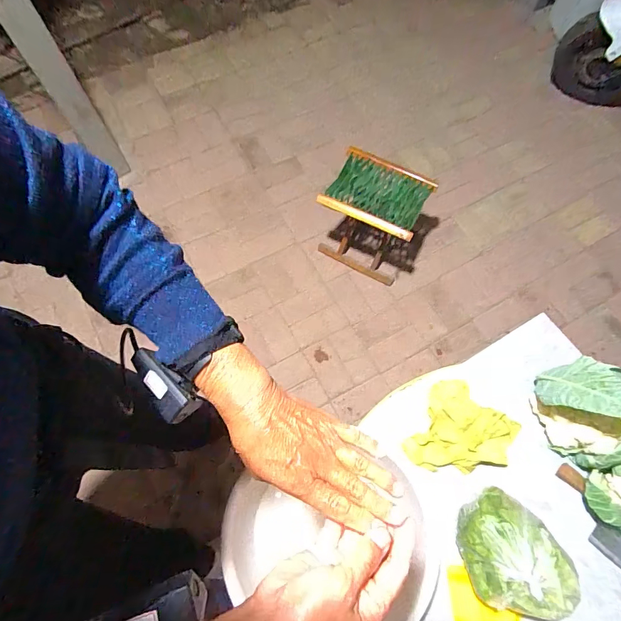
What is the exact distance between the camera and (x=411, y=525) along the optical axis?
1.031 feet

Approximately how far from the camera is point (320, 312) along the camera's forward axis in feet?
4.280

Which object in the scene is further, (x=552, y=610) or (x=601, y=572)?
(x=601, y=572)

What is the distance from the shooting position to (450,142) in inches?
61.31

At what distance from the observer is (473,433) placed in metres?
0.720

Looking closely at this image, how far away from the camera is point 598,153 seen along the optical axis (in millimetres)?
1501

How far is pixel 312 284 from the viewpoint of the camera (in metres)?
1.343

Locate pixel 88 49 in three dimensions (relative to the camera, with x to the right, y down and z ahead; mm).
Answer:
(-968, -1139, 1754)

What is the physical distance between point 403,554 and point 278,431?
147mm

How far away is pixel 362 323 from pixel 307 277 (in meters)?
0.263

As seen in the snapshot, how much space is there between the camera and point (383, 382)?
117.1 centimetres

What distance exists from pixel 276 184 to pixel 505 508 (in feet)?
4.245

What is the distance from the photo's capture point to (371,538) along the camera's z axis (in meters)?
0.286

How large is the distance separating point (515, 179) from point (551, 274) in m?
0.430

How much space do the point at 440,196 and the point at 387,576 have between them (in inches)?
54.69

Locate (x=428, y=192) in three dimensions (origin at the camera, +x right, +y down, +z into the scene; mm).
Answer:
(354, -349, 1123)

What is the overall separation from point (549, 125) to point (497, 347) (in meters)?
1.268

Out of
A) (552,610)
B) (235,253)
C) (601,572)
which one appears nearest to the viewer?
(552,610)

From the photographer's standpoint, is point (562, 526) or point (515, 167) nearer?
point (562, 526)

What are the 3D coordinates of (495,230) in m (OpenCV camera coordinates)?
(0.689, -0.294, 1.375)

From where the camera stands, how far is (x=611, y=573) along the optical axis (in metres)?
0.636

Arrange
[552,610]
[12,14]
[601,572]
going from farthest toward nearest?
[12,14] → [601,572] → [552,610]
